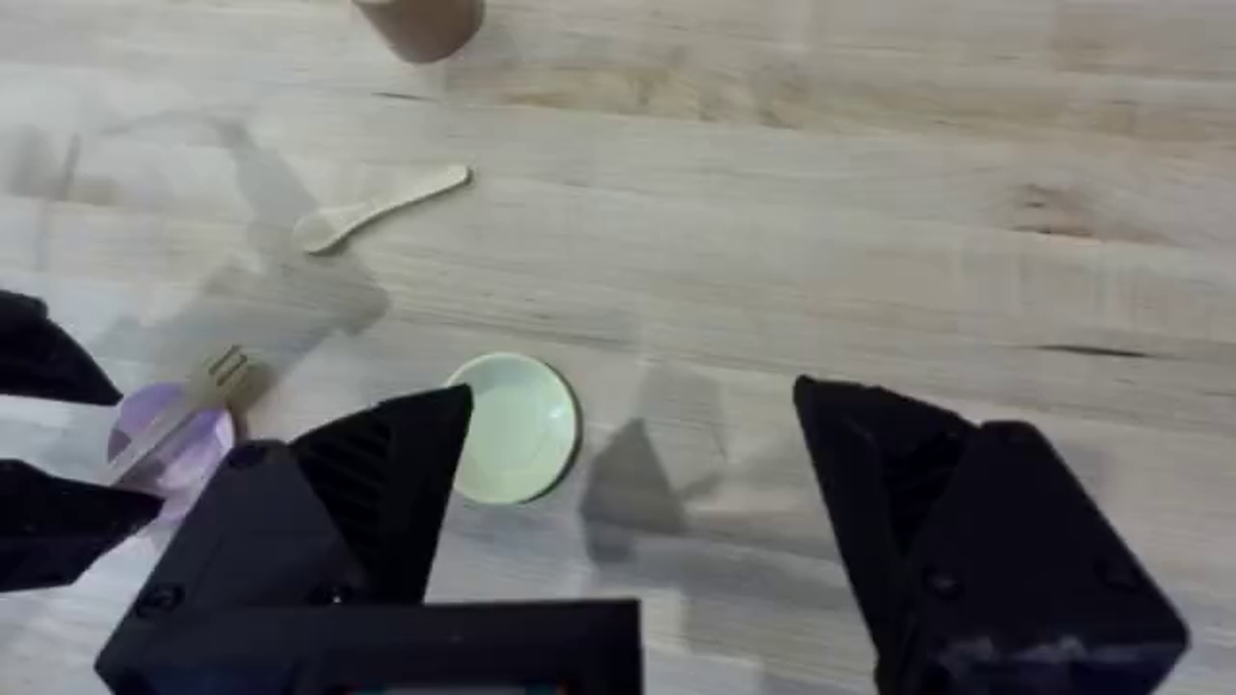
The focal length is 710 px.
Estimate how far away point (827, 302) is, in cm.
37.1
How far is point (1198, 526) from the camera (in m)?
0.329
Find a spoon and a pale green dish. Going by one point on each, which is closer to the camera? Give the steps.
Spoon: at (329, 224), depth ≈ 41.3 cm
Pale green dish: at (522, 441), depth ≈ 37.5 cm
Compare the depths: 37.5 < 41.3
Closer to the camera: pale green dish
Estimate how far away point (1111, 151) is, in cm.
36.4
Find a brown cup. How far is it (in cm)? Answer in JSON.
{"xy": [427, 27], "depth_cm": 40.1}
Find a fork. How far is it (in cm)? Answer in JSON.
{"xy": [217, 379], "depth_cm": 40.2}
